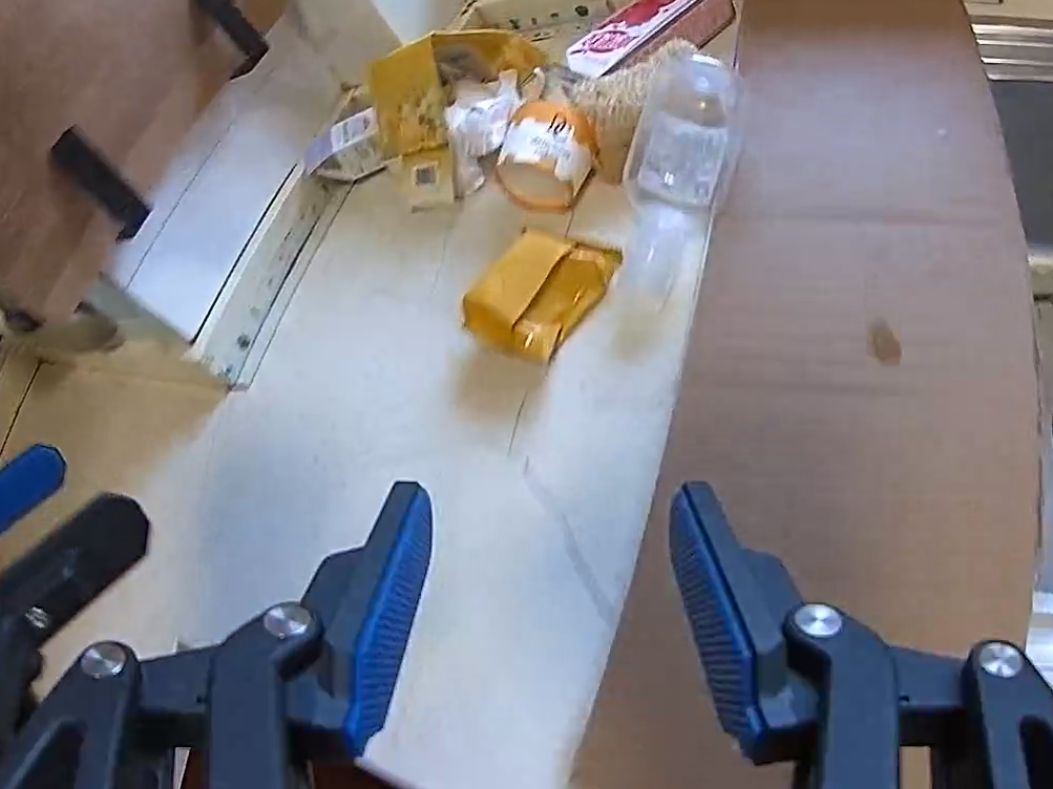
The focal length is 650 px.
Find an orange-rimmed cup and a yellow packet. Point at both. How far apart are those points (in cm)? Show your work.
Orange-rimmed cup: pixel (547, 154), depth ≈ 35.7 cm
Yellow packet: pixel (541, 296), depth ≈ 33.2 cm
Gap in the image plane ≈ 8.2 cm
Depth gap = 35.7 − 33.2 = 2.5 cm
Total distance = √(gap in the image plane² + depth gap²) = √(8.2² + 2.5²) = 8.6 cm
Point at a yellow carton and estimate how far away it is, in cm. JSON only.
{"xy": [433, 86], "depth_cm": 40.1}
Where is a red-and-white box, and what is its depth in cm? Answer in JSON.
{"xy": [652, 21], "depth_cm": 40.4}
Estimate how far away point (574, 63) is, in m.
0.410
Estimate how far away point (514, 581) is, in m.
0.277
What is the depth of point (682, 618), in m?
0.232
